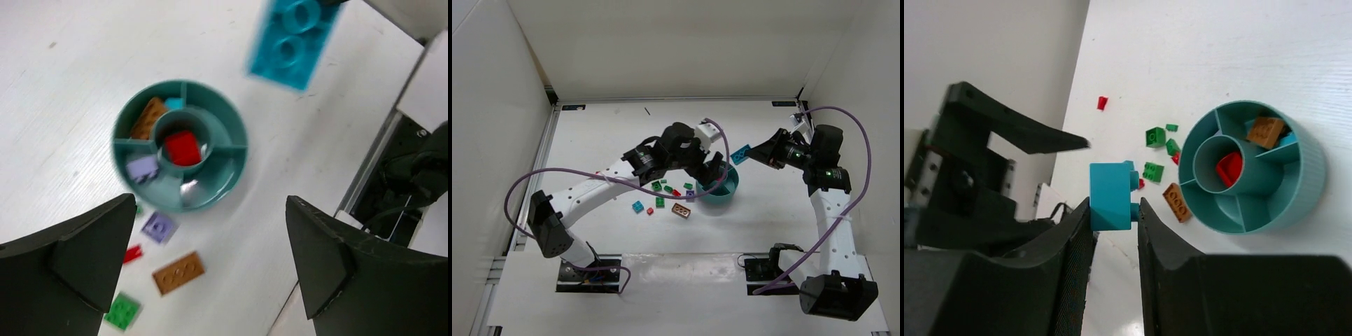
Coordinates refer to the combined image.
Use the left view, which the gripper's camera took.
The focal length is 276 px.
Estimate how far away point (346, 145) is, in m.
0.438
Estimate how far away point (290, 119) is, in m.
0.428
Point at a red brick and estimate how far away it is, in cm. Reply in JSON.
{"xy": [183, 147], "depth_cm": 31.2}
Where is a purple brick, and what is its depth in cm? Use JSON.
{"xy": [144, 168], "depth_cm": 32.3}
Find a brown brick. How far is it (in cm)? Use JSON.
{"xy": [148, 117], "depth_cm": 33.2}
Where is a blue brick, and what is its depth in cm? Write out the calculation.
Pixel: (293, 40)
Edge pixels: (264, 24), (323, 47)
Apparent size = sqrt((323 - 264)^2 + (47 - 24)^2) = 63 px
True size ≈ 3.0 cm
Depth = focal length * true size / apparent size = 276 * 3.0 / 63 = 13.1 cm
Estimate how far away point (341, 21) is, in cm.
46.9
